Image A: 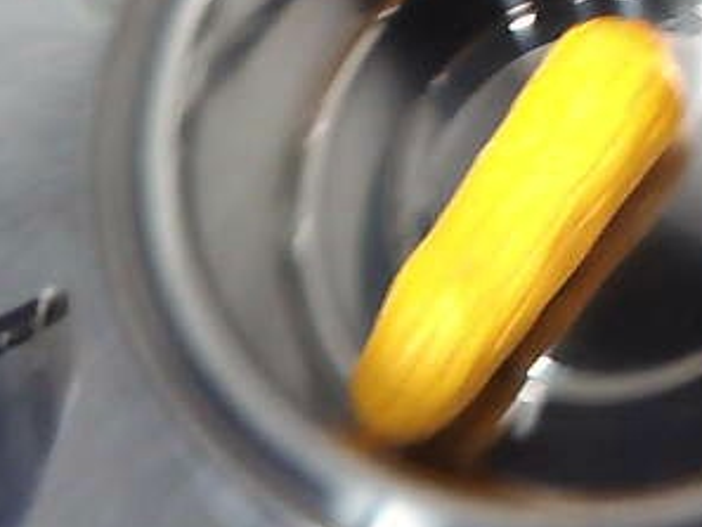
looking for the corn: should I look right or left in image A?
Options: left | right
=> right
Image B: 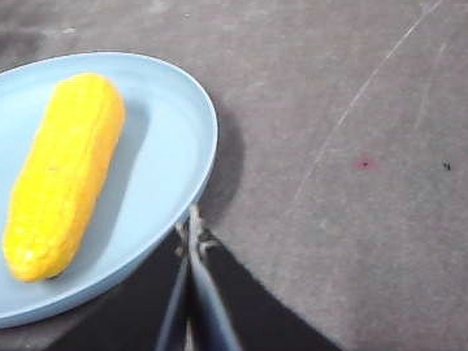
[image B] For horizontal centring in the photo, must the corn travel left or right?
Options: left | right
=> right
